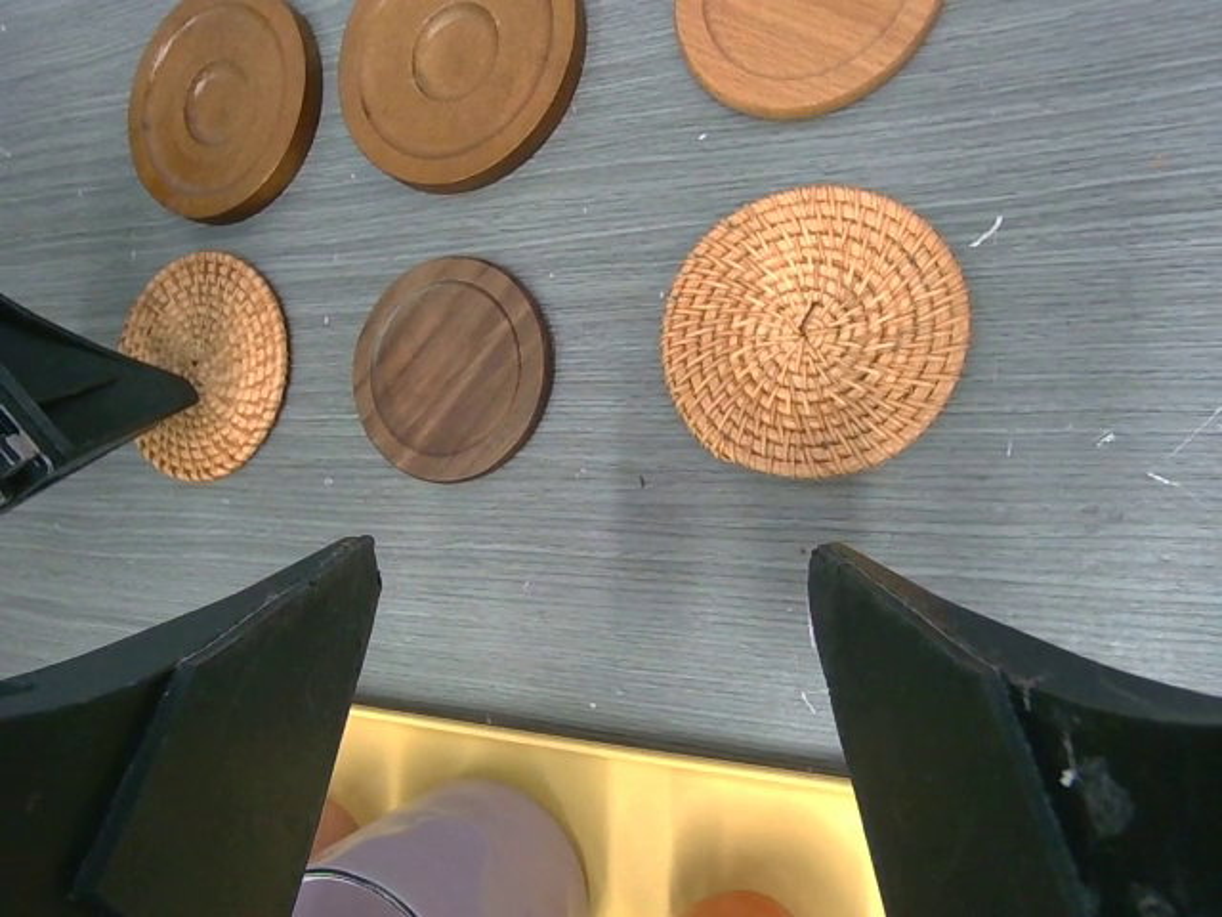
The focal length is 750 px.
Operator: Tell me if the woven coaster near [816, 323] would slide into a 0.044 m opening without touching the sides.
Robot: No
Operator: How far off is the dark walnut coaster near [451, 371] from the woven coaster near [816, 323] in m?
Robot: 0.139
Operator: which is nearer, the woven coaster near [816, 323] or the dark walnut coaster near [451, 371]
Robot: woven coaster
